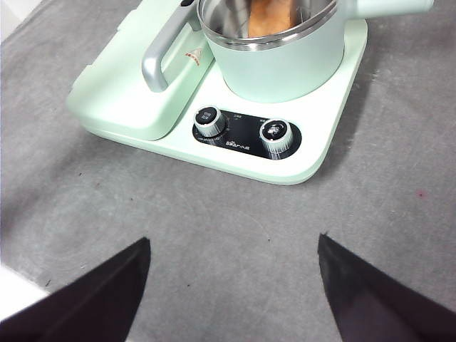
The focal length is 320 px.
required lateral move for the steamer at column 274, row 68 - Right
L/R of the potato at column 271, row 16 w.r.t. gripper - Right
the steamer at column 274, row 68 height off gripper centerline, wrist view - Up 50mm
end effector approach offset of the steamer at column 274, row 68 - 243mm
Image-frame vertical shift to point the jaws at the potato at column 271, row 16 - Up
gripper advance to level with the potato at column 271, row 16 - 265mm
